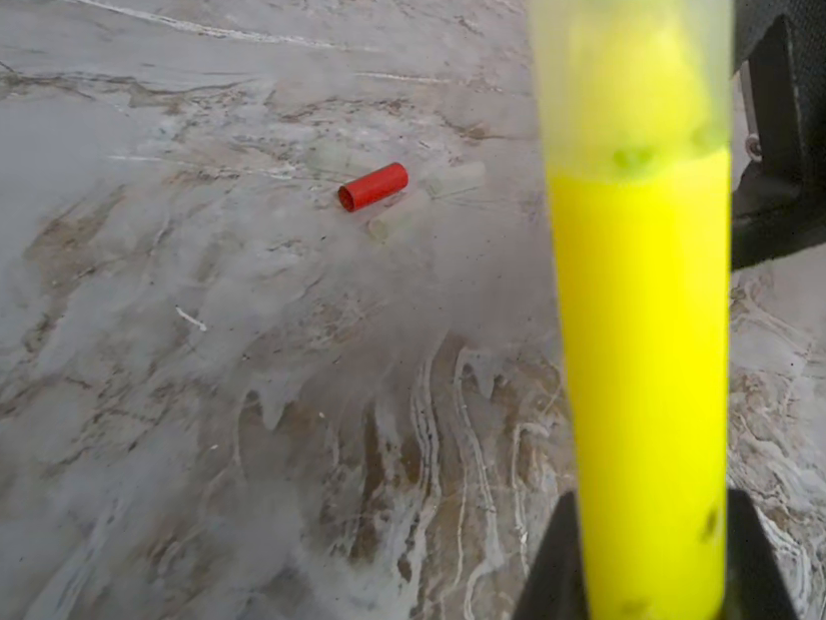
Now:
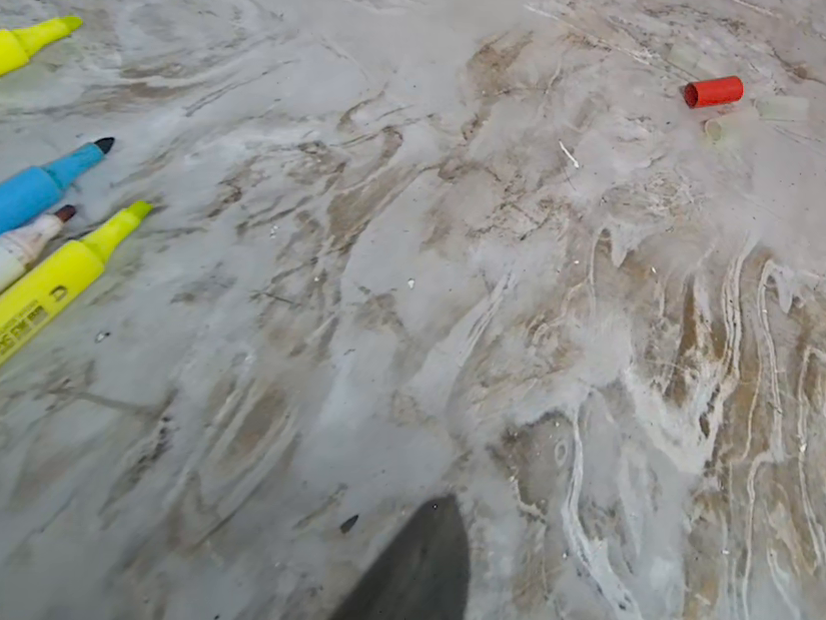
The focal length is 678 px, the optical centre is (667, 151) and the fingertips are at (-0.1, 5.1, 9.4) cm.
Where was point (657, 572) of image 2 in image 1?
out of view
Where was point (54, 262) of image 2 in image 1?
out of view
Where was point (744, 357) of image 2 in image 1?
[445, 468]
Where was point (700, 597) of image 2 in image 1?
out of view
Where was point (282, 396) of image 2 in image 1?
out of view
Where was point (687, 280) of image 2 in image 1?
[366, 410]
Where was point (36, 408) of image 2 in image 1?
out of view
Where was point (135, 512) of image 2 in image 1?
out of view
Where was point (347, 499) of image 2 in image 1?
out of view
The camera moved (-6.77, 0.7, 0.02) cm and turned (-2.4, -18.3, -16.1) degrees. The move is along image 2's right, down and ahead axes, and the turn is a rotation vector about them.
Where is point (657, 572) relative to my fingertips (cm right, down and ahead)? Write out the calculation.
In image 1: out of view, so can't triangulate
Depth ≈ 25.6 cm
Right of the camera ≈ -0.4 cm
Down from the camera ≈ 14.8 cm
Offset = (right, down, depth) − fingertips = (-0.4, 14.8, 25.6) − (-0.1, 5.1, 9.4) = (-0.3, 9.7, 16.2) cm
Between the fingers? no
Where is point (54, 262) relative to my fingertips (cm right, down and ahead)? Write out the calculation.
In image 1: out of view, so can't triangulate
Depth ≈ 23.3 cm
Right of the camera ≈ -21.1 cm
Down from the camera ≈ 3.5 cm
Offset = (right, down, depth) − fingertips = (-21.1, 3.5, 23.3) − (-0.1, 5.1, 9.4) = (-21.0, -1.6, 13.9) cm
Between the fingers? no
